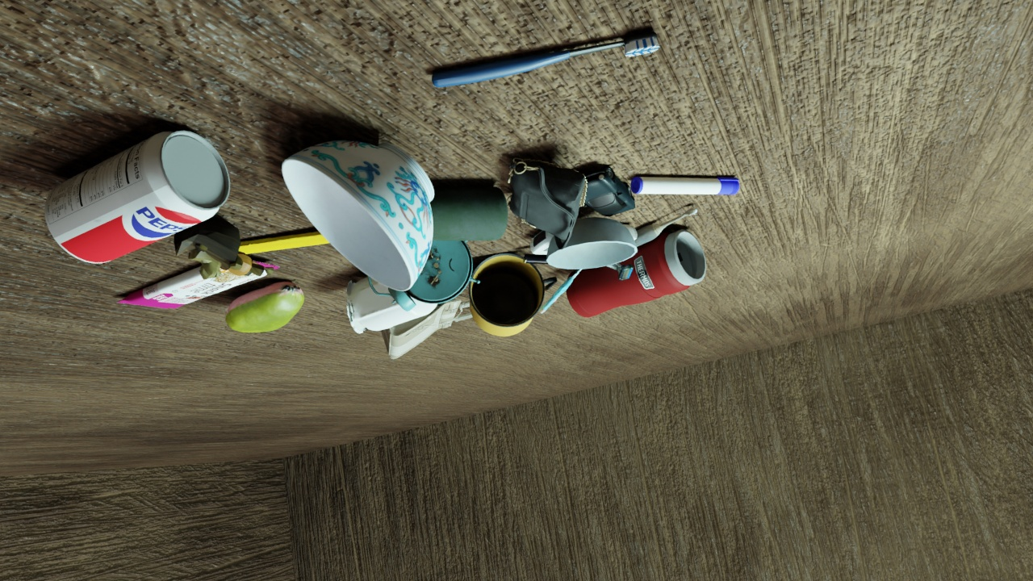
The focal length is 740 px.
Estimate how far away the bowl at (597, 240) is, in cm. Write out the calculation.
Opposite edges: (549, 247), (637, 247)
Real size across the view ≈ 10.4 cm
Size in the image = 637 - 549 = 88 px
Distance = focal length * real size / size in the image = 740 * 10.4 / 88 = 87.5 cm
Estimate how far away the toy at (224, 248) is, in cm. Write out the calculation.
Opposite edges: (174, 236), (277, 267)
Real size across the view ≈ 10.6 cm
Size in the image = sqrt((277 - 174)^2 + (267 - 236)^2) = 108 px
Distance = focal length * real size / size in the image = 740 * 10.6 / 108 = 72.6 cm
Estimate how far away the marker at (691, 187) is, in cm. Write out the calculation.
Opposite edges: (629, 185), (739, 186)
Real size across the view ≈ 12.5 cm
Size in the image = sqrt((739 - 629)^2 + (186 - 185)^2) = 110 px
Distance = focal length * real size / size in the image = 740 * 12.5 / 110 = 84.1 cm
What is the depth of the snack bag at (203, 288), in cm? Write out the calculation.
Opposite edges: (119, 302), (277, 267)
Real size across the view ≈ 19.1 cm
Size in the image = sqrt((277 - 119)^2 + (302 - 267)^2) = 162 px
Distance = focal length * real size / size in the image = 740 * 19.1 / 162 = 87.2 cm
